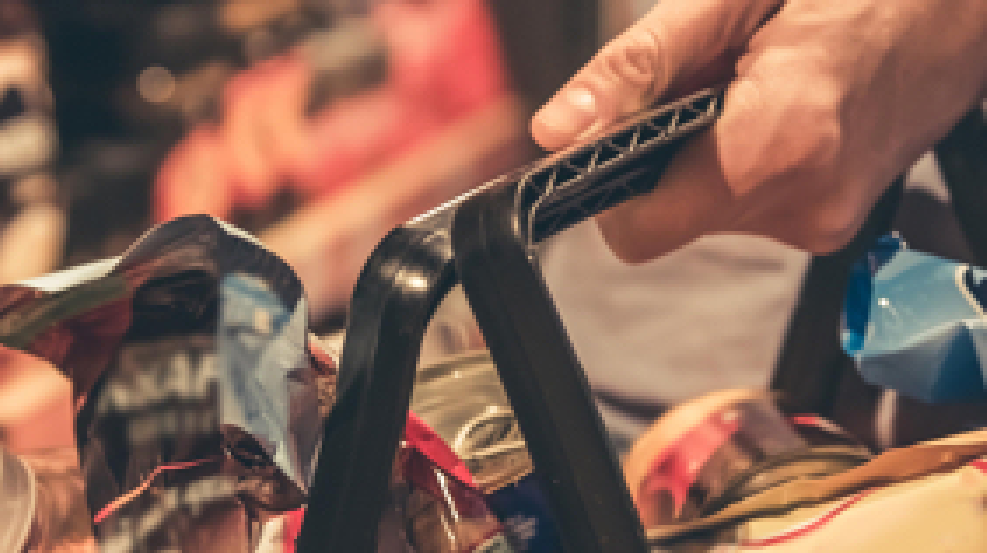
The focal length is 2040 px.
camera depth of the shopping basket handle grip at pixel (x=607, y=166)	487 mm
